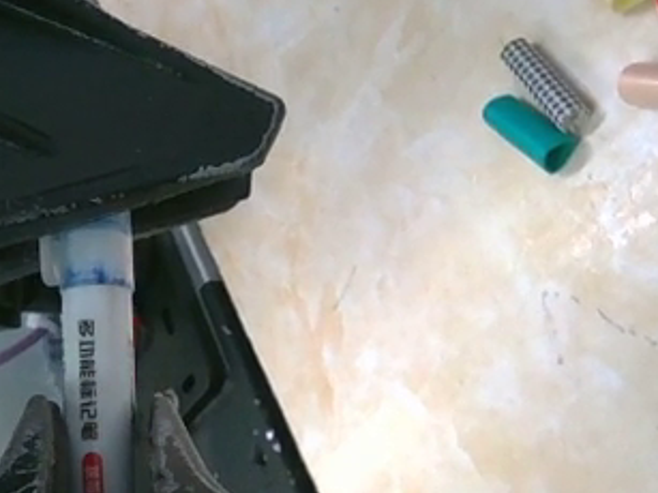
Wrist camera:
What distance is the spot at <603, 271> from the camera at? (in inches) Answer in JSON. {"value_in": 11.7}
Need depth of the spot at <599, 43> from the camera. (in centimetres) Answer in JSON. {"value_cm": 30.4}
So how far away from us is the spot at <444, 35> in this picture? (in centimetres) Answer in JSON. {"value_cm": 34.8}
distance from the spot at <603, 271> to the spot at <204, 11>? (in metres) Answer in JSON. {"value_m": 0.247}
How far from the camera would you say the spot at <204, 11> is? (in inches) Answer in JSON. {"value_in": 18.0}
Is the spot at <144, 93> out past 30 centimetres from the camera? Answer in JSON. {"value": false}
